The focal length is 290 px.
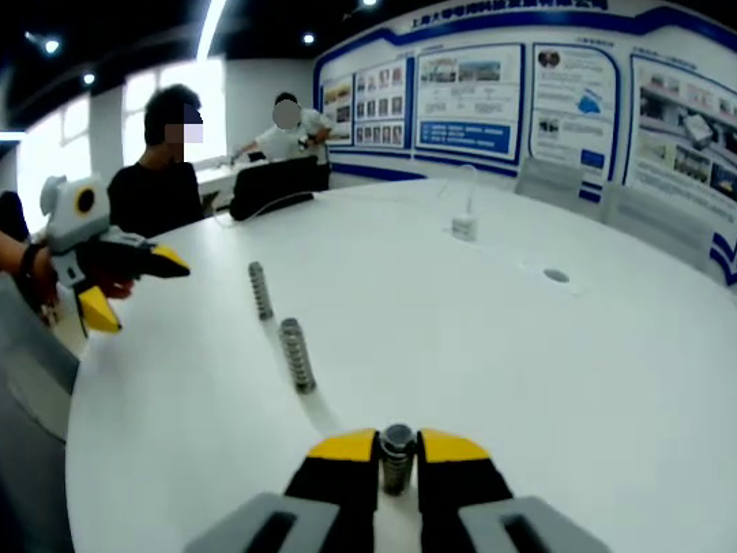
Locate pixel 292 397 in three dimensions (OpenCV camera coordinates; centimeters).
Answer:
(-5.6, 8.4, 18.5)

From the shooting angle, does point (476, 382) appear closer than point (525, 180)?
Yes

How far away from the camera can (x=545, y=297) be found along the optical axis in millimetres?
290

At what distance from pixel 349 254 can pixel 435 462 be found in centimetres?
34.6

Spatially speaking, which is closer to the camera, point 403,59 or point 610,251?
point 610,251

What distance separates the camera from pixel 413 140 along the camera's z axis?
2.736m

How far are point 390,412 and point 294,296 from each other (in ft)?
0.578

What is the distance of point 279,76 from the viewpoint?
3.787 m

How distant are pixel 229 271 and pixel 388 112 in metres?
3.158

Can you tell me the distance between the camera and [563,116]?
142.2cm

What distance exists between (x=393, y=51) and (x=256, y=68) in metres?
2.458

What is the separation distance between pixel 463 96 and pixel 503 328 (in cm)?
252.7

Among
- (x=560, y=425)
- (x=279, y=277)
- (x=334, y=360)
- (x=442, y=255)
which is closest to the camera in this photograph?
(x=560, y=425)

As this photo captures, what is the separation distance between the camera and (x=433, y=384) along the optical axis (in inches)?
7.54

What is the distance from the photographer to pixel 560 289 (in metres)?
0.307

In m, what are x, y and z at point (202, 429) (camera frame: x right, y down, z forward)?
(-0.119, 0.102, 0.154)

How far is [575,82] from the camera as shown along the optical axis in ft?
4.016

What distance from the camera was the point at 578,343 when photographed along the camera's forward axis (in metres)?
0.215

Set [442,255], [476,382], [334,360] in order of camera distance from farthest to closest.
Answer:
[442,255]
[334,360]
[476,382]

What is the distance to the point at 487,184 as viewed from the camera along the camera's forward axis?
2.198 meters

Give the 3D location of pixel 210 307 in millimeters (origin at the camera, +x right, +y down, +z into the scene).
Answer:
(-182, 32, 291)

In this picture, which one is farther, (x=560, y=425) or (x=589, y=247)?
(x=589, y=247)

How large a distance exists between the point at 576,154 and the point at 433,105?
56.79 inches
